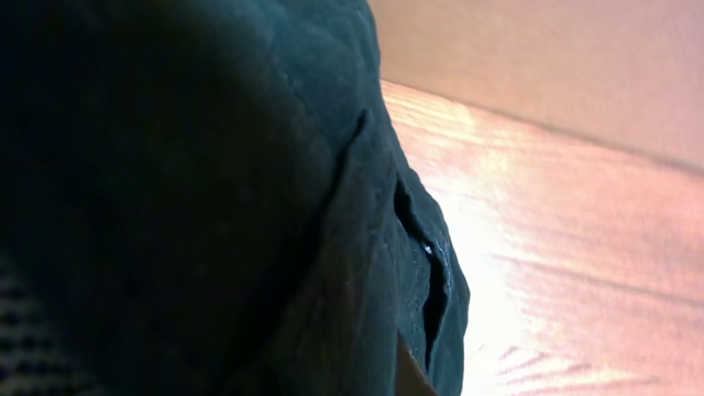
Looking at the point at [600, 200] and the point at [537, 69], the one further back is the point at [600, 200].
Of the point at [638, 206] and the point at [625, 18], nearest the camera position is the point at [625, 18].
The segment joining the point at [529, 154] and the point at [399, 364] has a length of 411 mm.
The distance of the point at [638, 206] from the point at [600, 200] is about 53 mm.
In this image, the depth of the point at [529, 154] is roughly 415 mm.
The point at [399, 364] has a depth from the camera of 63 mm.
